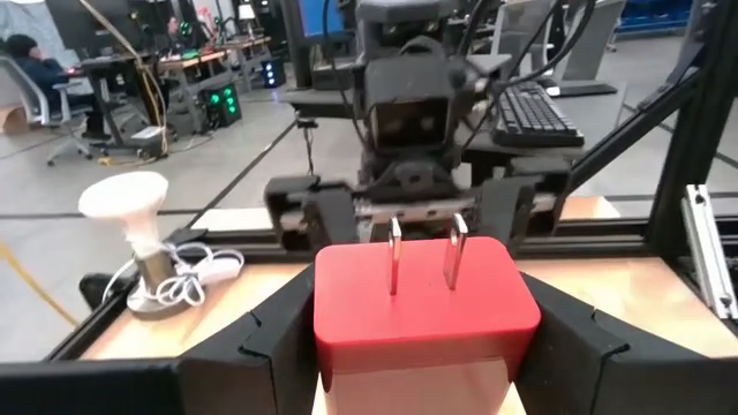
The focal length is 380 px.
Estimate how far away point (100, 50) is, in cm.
356.3
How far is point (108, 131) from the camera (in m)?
4.016
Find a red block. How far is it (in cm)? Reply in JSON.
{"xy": [421, 347], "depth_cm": 7.5}
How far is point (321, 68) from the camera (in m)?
0.947
